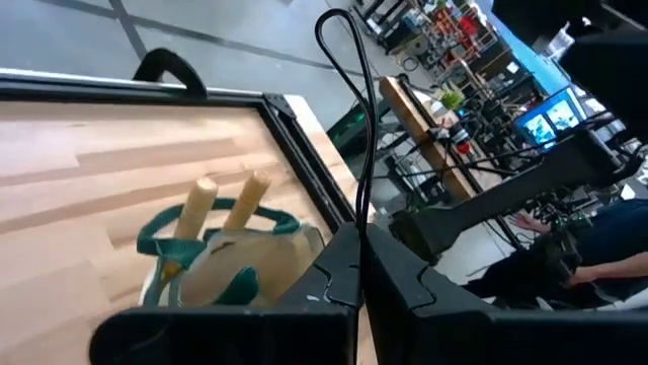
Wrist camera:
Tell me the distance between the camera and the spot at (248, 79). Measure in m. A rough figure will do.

2.4 meters

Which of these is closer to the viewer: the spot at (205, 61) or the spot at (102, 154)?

the spot at (102, 154)

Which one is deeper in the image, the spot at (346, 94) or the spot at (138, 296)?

the spot at (346, 94)

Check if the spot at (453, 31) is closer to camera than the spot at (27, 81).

nope

